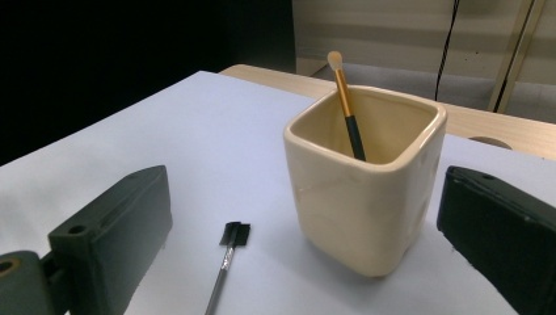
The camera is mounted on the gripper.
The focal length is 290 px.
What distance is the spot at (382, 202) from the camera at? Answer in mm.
~155 mm
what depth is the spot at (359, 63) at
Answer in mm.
~1530 mm
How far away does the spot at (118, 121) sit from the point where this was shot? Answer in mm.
~501 mm
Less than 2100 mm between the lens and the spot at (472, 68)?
Yep
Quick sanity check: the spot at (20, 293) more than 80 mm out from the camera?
Nope
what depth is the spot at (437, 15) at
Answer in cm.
~117.5 cm
